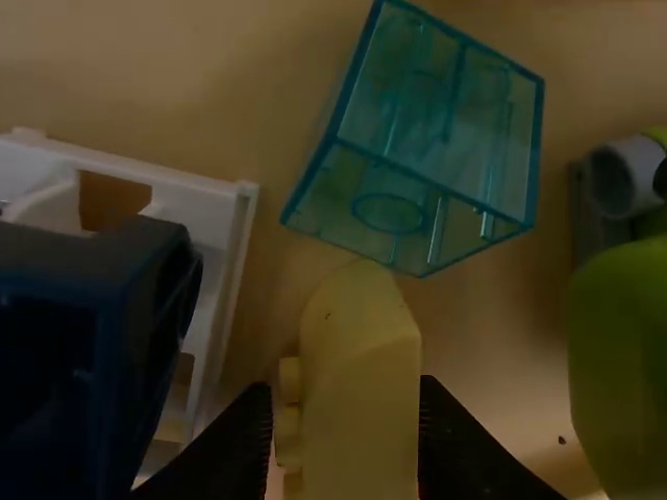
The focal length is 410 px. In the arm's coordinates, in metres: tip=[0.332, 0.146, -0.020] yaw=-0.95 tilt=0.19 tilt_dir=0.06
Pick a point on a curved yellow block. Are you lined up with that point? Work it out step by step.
Curved yellow block: at (360, 374)
Where the gripper would land: (344, 401)
Offset right in the image ≈ 0.000 m
Offset up in the image ≈ 0.022 m
Image right, in the arm's axes = (cos(yaw), sin(yaw)) = (cos(-0.95), sin(-0.95)) = (0.582, -0.813)
Image up, in the arm's axes = (-sin(yaw), cos(yaw)) = (0.813, 0.582)
Move = offset right · image right + offset up · image up = 0.000 · (0.582, -0.813) + 0.022 · (0.813, 0.582) = (0.018, 0.013) m
Goal = tip + move = (0.332, 0.146) + (0.018, 0.013) = (0.350, 0.159) m
Length of the move = √(0.018² + 0.013²) = 0.022 m
Lined up (within 0.02 m)? 0.022 ≥ 0.02, so no
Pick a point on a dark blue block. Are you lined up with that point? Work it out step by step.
Dark blue block: at (62, 344)
Where the gripper would land: (344, 401)
Offset right in the image ≈ -0.033 m
Offset up in the image ≈ 0.040 m
Image right, in the arm's axes = (cos(yaw), sin(yaw)) = (cos(-0.95), sin(-0.95)) = (0.582, -0.813)
Image up, in the arm's axes = (-sin(yaw), cos(yaw)) = (0.813, 0.582)
Move = offset right · image right + offset up · image up = -0.033 · (0.582, -0.813) + 0.040 · (0.813, 0.582) = (0.013, 0.050) m
Goal = tip + move = (0.332, 0.146) + (0.013, 0.050) = (0.345, 0.196) m
Length of the move = √(0.013² + 0.050²) = 0.052 m
Lined up (within 0.02 m)? 0.052 ≥ 0.02, so no
